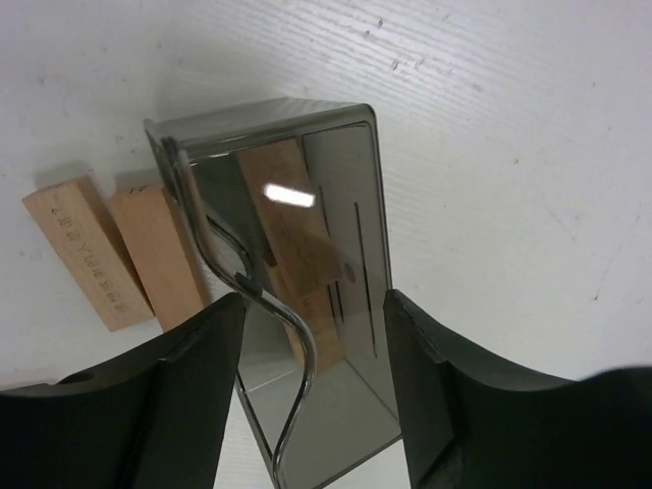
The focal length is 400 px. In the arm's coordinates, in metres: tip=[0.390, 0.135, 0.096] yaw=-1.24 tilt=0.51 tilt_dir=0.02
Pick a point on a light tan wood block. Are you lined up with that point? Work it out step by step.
Light tan wood block: pixel (68, 211)
Where the gripper would land: (296, 236)
Gap right in the picture ≈ -0.099 m
Gap up in the picture ≈ 0.025 m
Picture right, in the arm's axes = (cos(yaw), sin(yaw)) = (cos(-1.24), sin(-1.24)) = (0.325, -0.946)
Picture up, in the arm's axes = (-sin(yaw), cos(yaw)) = (0.946, 0.325)
Move = gap right × picture right + gap up × picture up = -0.099 × (0.325, -0.946) + 0.025 × (0.946, 0.325) = (-0.009, 0.102) m
Goal = tip + move = (0.390, 0.135) + (-0.009, 0.102) = (0.381, 0.237) m
Distance to move = √((-0.009)² + 0.102²) = 0.102 m
Lined up (within 0.02 m)? 0.102 ≥ 0.02, so no
